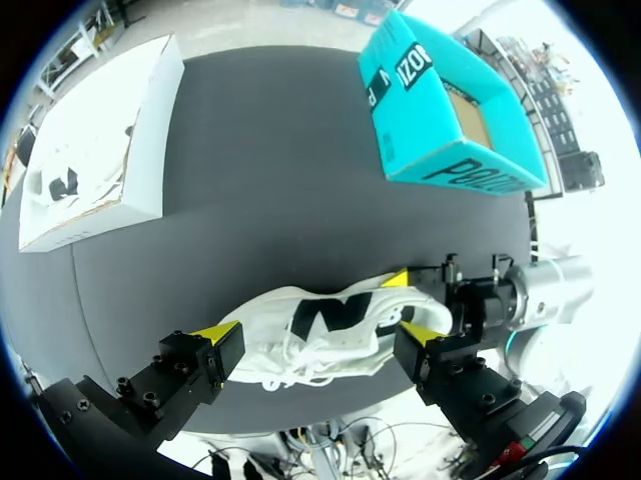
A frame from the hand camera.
Operator: Would you say the teal shoebox at pixel (x=441, y=111) sits under 10 cm away from the camera?
Robot: No.
Operator: does the camera sit more than 40 cm from the shoe at pixel (x=321, y=326)
Robot: No.
Operator: the depth at the surface at (x=216, y=289)?
Robot: Roughly 24.5 cm.
Operator: How far from the camera would you say the surface at (x=272, y=181) is?
Robot: Roughly 26.4 cm.
